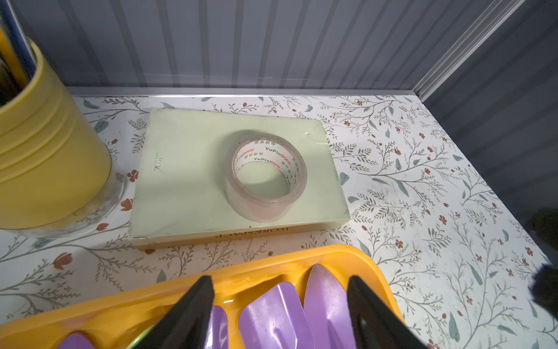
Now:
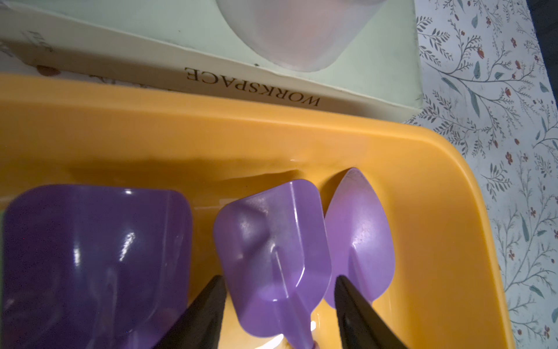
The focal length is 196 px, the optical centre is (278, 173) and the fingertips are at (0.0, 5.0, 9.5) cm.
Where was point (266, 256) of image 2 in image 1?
[270, 337]
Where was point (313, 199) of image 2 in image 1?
[292, 293]
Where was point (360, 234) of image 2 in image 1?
[332, 308]
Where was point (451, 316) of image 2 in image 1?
out of view
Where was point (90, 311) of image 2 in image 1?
out of view
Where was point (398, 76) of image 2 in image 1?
[330, 203]
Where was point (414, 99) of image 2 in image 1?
[343, 213]
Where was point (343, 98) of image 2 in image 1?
[301, 225]
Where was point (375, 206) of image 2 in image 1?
[336, 286]
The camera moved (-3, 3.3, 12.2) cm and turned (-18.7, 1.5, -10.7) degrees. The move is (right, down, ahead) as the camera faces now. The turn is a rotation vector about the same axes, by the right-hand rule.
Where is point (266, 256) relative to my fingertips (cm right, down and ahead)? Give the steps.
In image 1: (270, 337)
Lens distortion: small, but non-square pixels can throw off triangulation
Depth ≈ 11.0 cm
Right of the camera ≈ -0.7 cm
Down from the camera ≈ 4.3 cm
Offset = (right, down, depth) - fingertips = (-0.7, 4.3, 11.0) - (0.0, 5.0, 9.5) = (-0.7, -0.7, 1.5) cm
Is that point where the fingertips would close? no
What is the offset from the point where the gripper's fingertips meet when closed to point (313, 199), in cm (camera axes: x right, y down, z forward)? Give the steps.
In image 1: (292, 293)
Lens distortion: small
Without the rotation = (292, 293) rotated by (18.7, -1.5, 10.7) degrees = (271, 218)
Disparity in x = 271 - 313 = -42 px
Pixels from centre = 271 - 278 = -7 px
Depth = (focal length * move right - pixels from centre * move ahead) / disparity = (196 * (-3) - (-7) * 12.2) / (-42) = (-588 - (-85.4)) / (-42) = -502.6 / (-42) = 12.0 cm
Right of the camera = (x - centre x) * depth / focal length = (313 - 278) * 12.0 / 196 = 2.1 cm
Down from the camera = (y - centre y) * depth / focal length = (199 - 173) * 12.0 / 196 = 1.6 cm
Offset = (right, down, depth) - fingertips = (2.1, 1.6, 12.0) - (0.0, 5.0, 9.5) = (2.1, -3.4, 2.5) cm
Is that point where the fingertips would close? no
